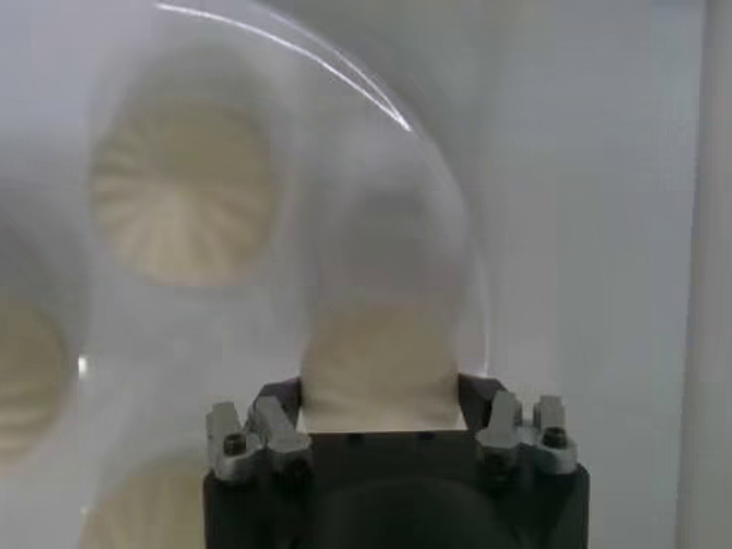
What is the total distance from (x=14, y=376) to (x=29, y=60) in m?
0.131

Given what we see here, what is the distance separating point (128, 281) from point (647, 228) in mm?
307

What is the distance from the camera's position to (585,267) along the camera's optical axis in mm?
303

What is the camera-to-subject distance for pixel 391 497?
13.6 cm

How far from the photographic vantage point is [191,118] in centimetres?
22.1

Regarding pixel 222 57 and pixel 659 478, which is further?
pixel 659 478

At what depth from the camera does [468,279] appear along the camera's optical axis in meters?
0.262

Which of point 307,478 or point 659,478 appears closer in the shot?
point 307,478

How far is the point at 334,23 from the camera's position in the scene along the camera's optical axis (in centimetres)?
25.3

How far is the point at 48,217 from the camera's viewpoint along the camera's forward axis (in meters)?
0.217

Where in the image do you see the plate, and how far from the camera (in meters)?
(9, 103), 0.205 meters

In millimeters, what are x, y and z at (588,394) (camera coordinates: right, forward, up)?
(142, 309, -76)

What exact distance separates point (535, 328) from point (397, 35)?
18.5 cm

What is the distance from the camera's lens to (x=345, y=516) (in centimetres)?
12.8

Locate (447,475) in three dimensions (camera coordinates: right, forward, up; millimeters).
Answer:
(25, 147, -61)

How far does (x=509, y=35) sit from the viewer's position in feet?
0.922

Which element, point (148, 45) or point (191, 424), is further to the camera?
point (191, 424)

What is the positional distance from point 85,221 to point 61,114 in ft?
0.153
